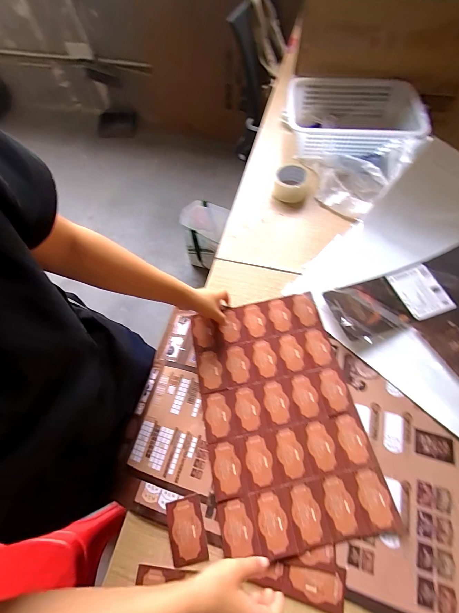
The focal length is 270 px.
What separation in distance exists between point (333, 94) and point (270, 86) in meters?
0.370

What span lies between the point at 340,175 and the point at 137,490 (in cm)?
86.9

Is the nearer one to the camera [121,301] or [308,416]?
[308,416]

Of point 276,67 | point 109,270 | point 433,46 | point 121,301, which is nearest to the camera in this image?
point 109,270

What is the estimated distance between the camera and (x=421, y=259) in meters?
0.614

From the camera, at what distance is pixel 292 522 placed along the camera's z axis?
1.379 feet

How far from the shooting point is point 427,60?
2.558 ft

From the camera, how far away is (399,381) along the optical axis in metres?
0.506

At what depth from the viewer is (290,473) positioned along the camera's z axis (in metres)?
0.450

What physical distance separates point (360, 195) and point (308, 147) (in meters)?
0.206

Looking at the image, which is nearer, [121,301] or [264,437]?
[264,437]

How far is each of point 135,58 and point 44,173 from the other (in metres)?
2.593

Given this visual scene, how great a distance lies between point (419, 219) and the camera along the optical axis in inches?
24.41

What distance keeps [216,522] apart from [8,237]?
1.561ft

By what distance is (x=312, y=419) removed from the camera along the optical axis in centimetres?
48.9

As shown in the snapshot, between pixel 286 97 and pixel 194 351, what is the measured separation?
2.872ft

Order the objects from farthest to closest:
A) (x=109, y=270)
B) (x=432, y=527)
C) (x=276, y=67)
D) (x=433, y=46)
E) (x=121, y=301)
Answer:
(x=276, y=67) > (x=433, y=46) > (x=121, y=301) > (x=432, y=527) > (x=109, y=270)

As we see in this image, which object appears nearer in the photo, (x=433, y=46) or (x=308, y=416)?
(x=308, y=416)

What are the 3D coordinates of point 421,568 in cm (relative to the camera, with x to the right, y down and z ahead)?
(27.9, 38.0, 39.4)

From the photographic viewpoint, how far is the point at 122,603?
10.74 inches

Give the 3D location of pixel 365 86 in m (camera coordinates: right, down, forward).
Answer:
(0.402, -0.646, 0.799)

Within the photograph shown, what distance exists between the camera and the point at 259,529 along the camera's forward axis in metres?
0.415

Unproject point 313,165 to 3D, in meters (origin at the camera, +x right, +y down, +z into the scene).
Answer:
(0.249, -0.416, 0.803)
